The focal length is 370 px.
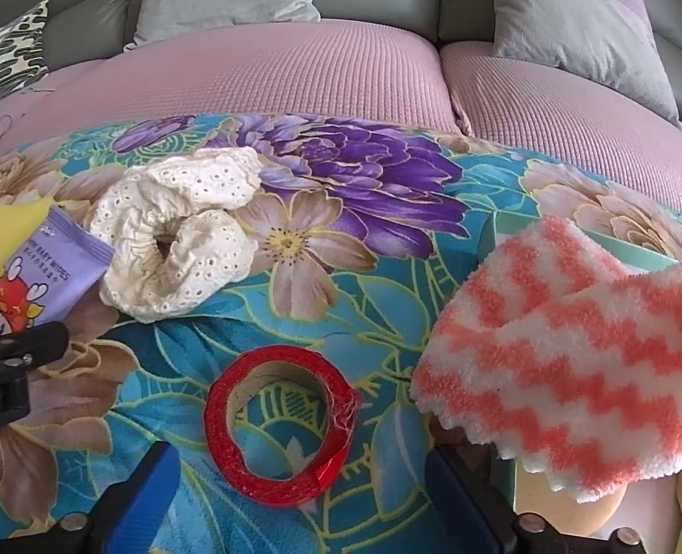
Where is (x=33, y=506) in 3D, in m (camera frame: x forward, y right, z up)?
(0.093, -0.129, -0.091)

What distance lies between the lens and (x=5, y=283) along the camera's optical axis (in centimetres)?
13.4

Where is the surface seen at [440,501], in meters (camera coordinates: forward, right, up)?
(0.090, 0.030, -0.062)

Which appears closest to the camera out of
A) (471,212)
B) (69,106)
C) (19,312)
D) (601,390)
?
(601,390)

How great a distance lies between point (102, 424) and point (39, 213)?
14.6 centimetres

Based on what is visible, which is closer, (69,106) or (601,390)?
(601,390)

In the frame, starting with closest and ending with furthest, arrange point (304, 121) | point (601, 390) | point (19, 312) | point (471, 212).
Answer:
point (601, 390) < point (19, 312) < point (471, 212) < point (304, 121)

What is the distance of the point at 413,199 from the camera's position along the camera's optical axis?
0.692 feet

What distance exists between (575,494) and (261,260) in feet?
0.531

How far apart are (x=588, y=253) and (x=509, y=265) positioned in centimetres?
3.0

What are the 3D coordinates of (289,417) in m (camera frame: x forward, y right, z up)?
(0.129, -0.018, -0.051)

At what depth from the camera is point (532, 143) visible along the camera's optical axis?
0.332 meters

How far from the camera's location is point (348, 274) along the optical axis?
0.173m

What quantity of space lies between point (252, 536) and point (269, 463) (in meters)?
0.027

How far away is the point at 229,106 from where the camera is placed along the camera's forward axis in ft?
1.071

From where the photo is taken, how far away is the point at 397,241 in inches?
7.43

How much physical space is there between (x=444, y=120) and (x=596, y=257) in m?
0.295

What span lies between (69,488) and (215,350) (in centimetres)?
8.8

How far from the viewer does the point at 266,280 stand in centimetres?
17.2

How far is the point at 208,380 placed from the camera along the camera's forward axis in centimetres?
13.7

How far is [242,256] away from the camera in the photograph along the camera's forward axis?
0.547 feet

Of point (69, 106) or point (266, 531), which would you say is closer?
point (266, 531)

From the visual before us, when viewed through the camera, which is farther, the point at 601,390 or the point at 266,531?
the point at 266,531
